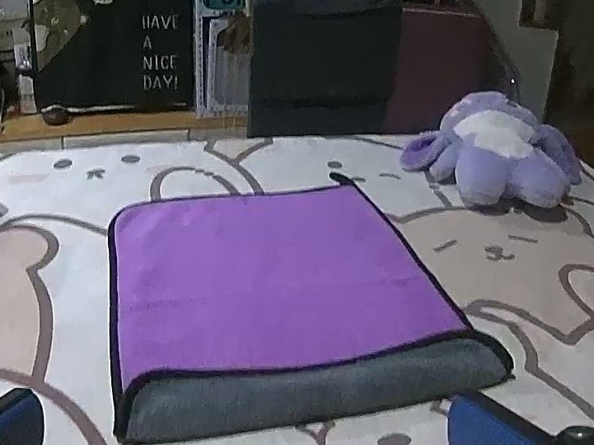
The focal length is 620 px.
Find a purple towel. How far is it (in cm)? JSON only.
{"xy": [277, 288], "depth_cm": 53.9}
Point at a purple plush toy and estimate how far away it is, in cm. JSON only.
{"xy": [487, 142], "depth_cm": 70.3}
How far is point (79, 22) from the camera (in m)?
2.111
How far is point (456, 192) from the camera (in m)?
0.729
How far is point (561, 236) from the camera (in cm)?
64.3
